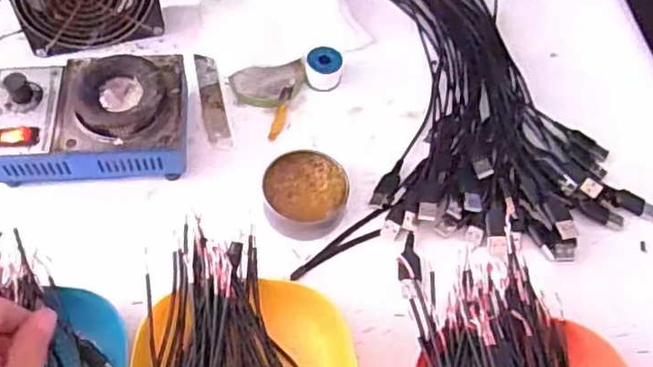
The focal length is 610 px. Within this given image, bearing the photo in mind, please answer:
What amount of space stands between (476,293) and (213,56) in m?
0.302

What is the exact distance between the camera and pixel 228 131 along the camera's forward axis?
1.638 ft

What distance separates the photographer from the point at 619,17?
0.581 meters

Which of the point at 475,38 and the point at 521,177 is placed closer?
the point at 521,177

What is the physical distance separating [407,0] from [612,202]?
248mm

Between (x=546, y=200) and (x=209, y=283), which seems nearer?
(x=209, y=283)

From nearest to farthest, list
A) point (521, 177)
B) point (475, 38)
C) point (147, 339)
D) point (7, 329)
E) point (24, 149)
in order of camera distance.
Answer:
point (7, 329), point (147, 339), point (24, 149), point (521, 177), point (475, 38)

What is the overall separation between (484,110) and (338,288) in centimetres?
19.7

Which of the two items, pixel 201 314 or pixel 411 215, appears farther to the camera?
pixel 411 215

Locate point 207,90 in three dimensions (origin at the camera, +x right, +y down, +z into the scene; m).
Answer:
(-0.103, -0.080, 0.520)

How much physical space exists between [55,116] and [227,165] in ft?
0.446

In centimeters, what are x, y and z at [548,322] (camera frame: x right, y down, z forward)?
(13.9, 8.8, 39.7)

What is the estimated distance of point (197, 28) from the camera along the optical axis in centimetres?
55.0

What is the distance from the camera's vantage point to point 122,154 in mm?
437

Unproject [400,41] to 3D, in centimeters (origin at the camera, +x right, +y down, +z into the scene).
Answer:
(6.4, -12.6, 55.5)

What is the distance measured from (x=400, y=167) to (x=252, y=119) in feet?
0.419

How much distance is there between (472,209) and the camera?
17.74 inches

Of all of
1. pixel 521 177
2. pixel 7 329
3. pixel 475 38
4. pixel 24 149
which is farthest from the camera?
pixel 475 38

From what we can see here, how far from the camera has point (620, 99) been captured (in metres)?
0.537

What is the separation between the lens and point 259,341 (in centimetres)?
38.5

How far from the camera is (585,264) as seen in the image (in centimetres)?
46.1

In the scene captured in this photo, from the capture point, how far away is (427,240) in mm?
451

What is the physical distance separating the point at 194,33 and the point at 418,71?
0.667ft
